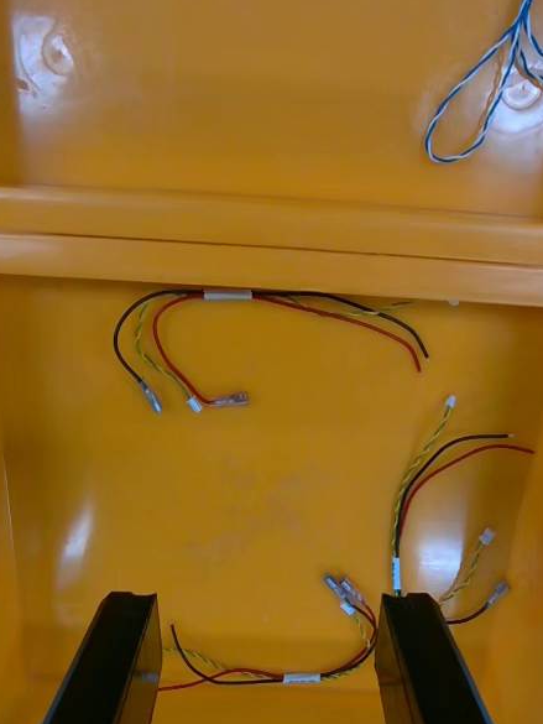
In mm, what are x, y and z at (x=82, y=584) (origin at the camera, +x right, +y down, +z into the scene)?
(-116, 136, 293)

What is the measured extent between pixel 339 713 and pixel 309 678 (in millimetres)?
28

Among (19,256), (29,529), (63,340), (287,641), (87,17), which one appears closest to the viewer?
(19,256)

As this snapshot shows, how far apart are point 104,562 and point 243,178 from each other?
9.11 inches

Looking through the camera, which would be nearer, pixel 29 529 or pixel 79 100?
pixel 79 100

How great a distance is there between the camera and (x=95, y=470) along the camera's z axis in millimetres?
273

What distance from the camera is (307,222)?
0.177 meters

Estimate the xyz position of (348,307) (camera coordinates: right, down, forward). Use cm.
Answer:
(3.9, -2.7, 24.8)

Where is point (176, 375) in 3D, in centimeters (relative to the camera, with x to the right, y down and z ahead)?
(-5.0, 0.7, 25.8)

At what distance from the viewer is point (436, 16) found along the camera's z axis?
21.3 centimetres

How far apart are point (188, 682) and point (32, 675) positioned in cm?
10.1

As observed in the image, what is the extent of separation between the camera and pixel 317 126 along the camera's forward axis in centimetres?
22.5

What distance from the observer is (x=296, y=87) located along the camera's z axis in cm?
22.1

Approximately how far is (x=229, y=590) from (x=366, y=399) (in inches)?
5.77

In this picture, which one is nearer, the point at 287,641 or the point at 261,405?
the point at 261,405

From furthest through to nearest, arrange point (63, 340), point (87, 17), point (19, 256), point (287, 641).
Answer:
point (287, 641) → point (63, 340) → point (87, 17) → point (19, 256)

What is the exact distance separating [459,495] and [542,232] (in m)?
0.161

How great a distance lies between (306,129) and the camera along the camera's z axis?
22.6cm

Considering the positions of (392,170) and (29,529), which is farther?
(29,529)

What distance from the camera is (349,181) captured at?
232mm

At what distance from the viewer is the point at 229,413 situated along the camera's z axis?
0.866 ft

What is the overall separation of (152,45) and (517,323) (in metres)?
0.219

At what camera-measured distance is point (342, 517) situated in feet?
0.926
